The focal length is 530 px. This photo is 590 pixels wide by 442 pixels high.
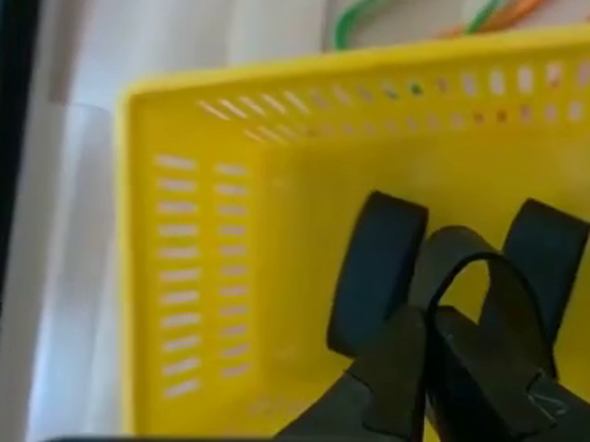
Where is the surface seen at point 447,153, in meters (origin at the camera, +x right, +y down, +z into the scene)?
(0.051, -0.023, 0.171)

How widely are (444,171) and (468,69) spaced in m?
0.054

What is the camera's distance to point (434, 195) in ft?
0.570

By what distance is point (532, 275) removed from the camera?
0.142 metres

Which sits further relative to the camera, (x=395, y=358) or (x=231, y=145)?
(x=231, y=145)

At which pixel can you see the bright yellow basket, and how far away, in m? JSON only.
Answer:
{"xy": [229, 231], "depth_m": 0.188}

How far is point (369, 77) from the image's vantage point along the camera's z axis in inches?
5.19

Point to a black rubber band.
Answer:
(379, 264)

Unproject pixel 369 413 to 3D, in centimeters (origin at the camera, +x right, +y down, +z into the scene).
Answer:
(0.9, 2.3, 6.2)

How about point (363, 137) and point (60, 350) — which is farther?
point (60, 350)

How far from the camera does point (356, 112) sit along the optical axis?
0.155 m

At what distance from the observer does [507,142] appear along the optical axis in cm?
16.2

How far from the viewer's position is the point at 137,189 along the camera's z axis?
0.159 meters

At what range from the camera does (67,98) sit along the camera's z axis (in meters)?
0.246

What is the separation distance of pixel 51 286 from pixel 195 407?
110mm

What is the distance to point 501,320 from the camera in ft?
0.476

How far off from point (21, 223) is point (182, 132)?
127 mm

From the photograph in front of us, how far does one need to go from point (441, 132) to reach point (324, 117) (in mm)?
38

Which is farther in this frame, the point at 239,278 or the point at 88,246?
the point at 88,246
